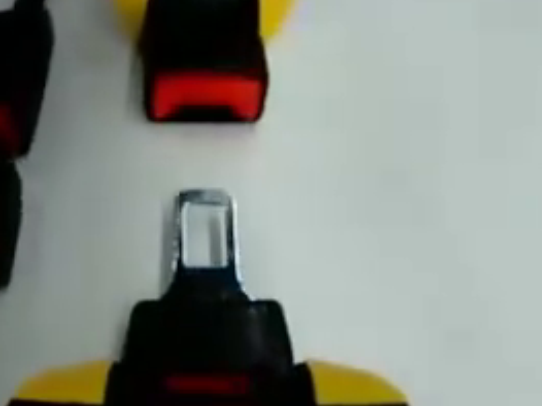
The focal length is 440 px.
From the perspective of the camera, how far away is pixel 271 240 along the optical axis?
0.543ft

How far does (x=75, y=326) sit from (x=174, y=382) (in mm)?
50

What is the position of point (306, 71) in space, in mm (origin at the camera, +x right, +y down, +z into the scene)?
(19, -66, 212)

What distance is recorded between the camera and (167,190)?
165 mm

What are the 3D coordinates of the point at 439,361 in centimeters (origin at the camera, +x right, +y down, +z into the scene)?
(6.9, 6.3, 15.7)

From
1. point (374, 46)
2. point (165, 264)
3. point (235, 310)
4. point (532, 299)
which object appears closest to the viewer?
point (235, 310)

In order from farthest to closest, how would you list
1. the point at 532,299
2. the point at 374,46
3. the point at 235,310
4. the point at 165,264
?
1. the point at 374,46
2. the point at 532,299
3. the point at 165,264
4. the point at 235,310

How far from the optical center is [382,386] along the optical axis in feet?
0.306

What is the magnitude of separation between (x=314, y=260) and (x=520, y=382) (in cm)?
11.3

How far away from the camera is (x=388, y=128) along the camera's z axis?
8.11 inches

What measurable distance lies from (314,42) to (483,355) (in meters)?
0.176

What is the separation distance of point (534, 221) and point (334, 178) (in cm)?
11.7

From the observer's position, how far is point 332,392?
0.093m

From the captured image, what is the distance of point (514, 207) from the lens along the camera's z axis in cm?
20.2

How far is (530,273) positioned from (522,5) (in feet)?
0.890

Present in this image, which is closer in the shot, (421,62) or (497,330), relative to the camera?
(497,330)

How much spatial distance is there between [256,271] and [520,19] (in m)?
0.320

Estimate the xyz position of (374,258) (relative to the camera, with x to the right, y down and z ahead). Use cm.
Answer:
(4.2, 2.2, 17.1)

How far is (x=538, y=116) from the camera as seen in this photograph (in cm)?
24.5

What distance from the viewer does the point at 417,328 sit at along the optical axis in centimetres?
16.1

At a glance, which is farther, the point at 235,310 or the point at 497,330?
the point at 497,330

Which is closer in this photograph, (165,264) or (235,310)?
(235,310)

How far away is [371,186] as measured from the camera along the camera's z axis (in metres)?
0.187
